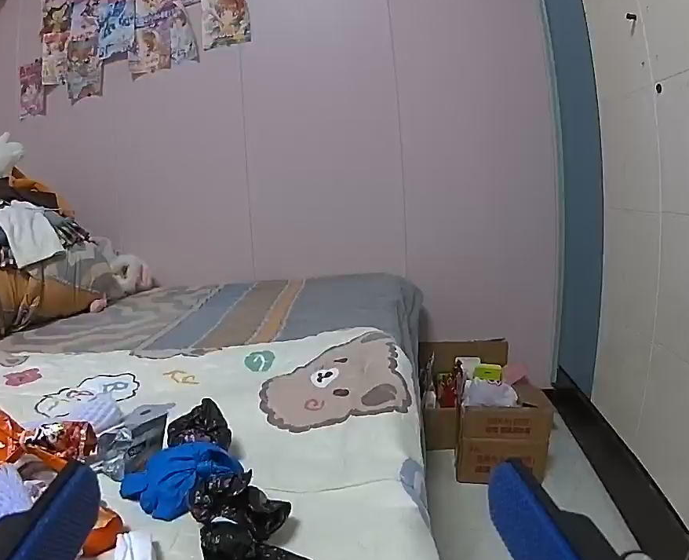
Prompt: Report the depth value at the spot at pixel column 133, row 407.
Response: About 0.64 m

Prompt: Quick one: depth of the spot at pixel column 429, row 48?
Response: About 1.68 m

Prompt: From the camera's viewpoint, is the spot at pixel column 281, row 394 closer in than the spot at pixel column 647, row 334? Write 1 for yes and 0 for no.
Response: 1

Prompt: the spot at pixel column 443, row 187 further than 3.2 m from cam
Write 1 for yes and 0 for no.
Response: 0

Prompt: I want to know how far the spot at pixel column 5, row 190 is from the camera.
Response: About 1.45 m

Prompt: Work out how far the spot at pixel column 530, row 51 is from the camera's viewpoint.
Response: About 1.64 m

